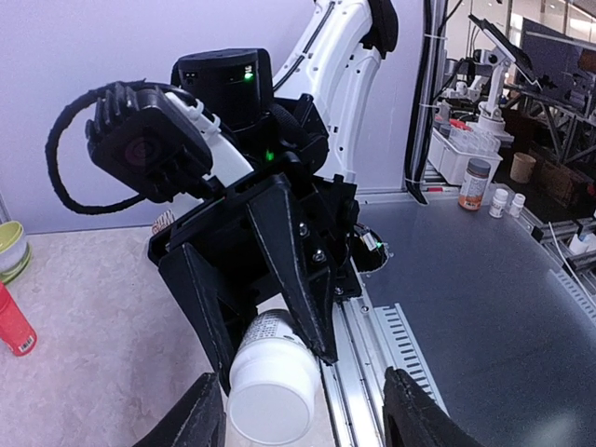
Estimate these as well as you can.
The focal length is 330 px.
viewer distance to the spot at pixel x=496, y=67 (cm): 65
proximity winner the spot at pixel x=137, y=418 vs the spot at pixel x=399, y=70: spot at pixel x=137, y=418
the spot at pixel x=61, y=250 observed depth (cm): 53
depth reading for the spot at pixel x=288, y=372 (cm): 10
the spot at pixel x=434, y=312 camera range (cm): 43
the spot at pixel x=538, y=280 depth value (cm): 47
